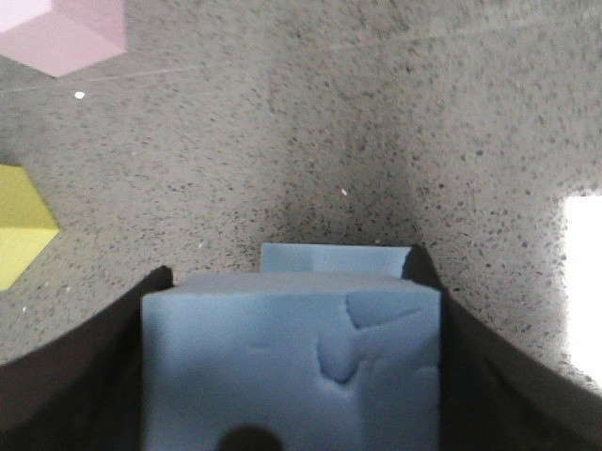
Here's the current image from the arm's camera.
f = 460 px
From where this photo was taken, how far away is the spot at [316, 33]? ~10.2 inches.
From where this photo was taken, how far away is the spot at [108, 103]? ~12.2 inches.
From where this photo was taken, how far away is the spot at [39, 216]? ~12.1 inches.
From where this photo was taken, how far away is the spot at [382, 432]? ~3.6 inches.
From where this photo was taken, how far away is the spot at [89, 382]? ~2.9 inches.
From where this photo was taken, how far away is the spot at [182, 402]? ~3.5 inches.
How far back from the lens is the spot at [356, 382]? ~3.6 inches.
